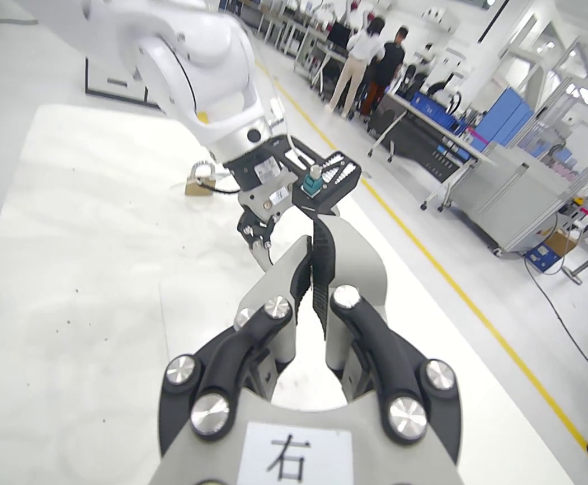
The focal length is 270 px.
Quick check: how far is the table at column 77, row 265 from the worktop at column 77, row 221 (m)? ~0.073 meters.
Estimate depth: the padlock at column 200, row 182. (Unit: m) ~0.425 meters.
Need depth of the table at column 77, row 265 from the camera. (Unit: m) ~0.289 meters.
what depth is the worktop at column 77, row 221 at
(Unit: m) ~0.326 meters.
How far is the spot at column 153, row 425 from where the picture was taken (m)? ~0.219 meters.
